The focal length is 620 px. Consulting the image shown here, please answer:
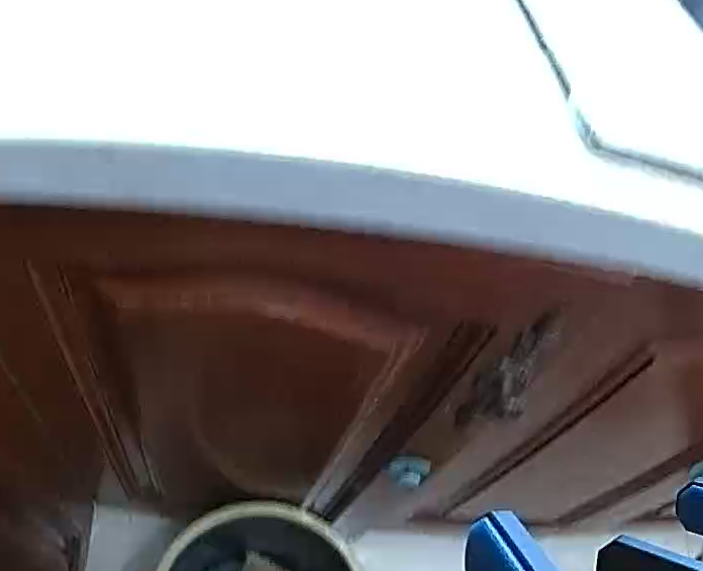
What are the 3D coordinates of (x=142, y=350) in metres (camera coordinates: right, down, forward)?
(-0.133, 0.041, 0.383)

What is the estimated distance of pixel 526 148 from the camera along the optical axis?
0.26m

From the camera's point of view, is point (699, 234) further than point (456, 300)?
No

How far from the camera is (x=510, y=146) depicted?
0.26 m

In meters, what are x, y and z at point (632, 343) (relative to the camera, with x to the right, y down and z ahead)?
(0.191, 0.033, 0.388)

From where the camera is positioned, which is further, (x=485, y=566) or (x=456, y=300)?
(x=456, y=300)

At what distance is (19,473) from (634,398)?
0.52 metres

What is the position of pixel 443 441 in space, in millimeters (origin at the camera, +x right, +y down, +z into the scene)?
(76, 120, 481)

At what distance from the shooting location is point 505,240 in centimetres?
27.2

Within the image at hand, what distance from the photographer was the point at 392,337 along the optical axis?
354 millimetres

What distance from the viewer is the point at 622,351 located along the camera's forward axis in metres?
0.40

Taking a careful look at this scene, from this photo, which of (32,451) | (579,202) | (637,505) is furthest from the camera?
(637,505)

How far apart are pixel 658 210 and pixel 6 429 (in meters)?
0.46

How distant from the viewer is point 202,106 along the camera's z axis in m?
0.23

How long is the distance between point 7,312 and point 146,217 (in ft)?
0.50

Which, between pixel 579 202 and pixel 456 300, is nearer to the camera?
pixel 579 202

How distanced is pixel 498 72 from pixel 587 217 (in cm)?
8.5

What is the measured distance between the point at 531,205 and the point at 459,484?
475mm

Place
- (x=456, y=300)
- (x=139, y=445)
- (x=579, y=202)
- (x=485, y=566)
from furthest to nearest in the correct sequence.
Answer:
(x=139, y=445), (x=456, y=300), (x=579, y=202), (x=485, y=566)

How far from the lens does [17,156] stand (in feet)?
0.72

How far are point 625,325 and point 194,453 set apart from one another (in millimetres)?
404

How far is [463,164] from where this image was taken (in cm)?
24.6

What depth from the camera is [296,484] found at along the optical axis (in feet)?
2.03
